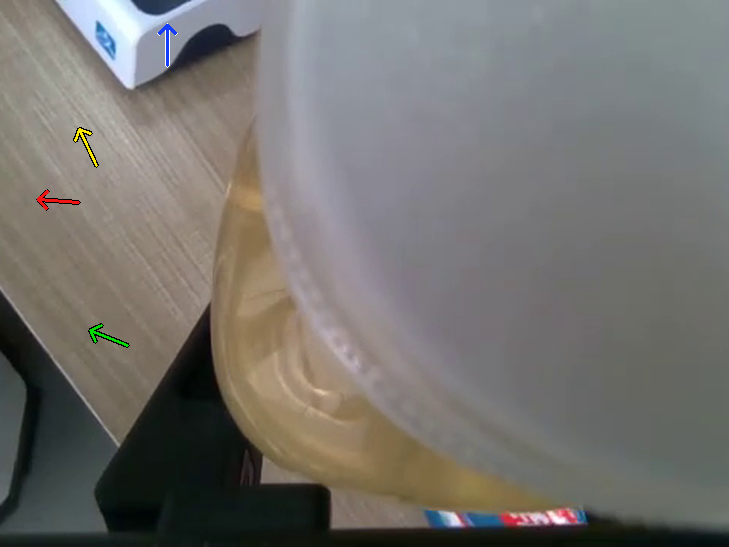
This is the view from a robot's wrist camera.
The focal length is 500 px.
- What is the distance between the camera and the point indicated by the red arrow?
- 26.7 cm.
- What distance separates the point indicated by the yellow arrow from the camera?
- 28.5 cm.
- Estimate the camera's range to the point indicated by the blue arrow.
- 27.9 cm.
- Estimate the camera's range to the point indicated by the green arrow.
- 26.2 cm.
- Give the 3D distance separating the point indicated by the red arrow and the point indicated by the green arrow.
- 7.8 cm.
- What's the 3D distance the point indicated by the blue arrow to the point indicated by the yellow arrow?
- 8.0 cm.
